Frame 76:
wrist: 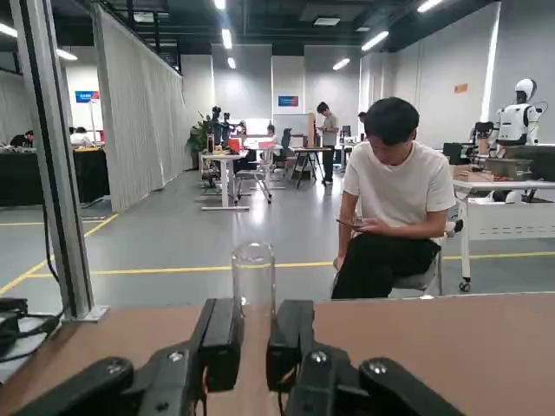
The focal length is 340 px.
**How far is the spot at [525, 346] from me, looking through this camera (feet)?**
1.7 feet

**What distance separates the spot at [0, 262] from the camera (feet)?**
9.2 feet

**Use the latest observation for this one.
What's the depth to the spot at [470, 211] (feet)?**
7.6 feet

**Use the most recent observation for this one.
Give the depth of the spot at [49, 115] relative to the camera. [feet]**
1.7 feet

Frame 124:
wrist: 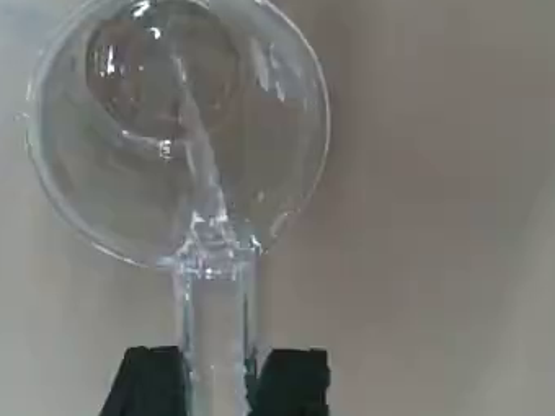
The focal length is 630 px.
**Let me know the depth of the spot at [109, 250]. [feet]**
0.9 feet

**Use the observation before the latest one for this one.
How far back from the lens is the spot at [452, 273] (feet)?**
8.4 feet

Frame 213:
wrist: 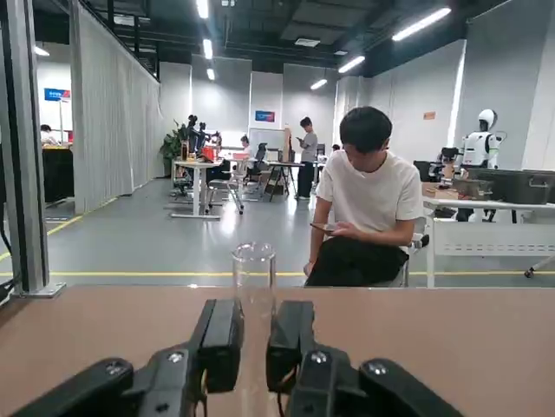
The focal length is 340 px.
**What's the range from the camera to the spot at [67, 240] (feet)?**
10.6 feet

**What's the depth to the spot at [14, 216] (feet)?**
1.8 feet

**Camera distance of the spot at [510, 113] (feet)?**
14.5 feet

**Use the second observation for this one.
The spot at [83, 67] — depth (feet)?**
0.8 feet

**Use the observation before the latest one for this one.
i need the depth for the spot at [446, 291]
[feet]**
1.0 feet

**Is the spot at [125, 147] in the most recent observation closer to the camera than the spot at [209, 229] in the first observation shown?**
No

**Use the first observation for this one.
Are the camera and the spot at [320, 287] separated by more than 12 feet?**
No

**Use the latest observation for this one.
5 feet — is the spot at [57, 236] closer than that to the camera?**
No

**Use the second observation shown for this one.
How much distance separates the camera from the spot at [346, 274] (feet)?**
1.0 feet

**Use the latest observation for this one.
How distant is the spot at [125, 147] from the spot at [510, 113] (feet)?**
18.7 feet

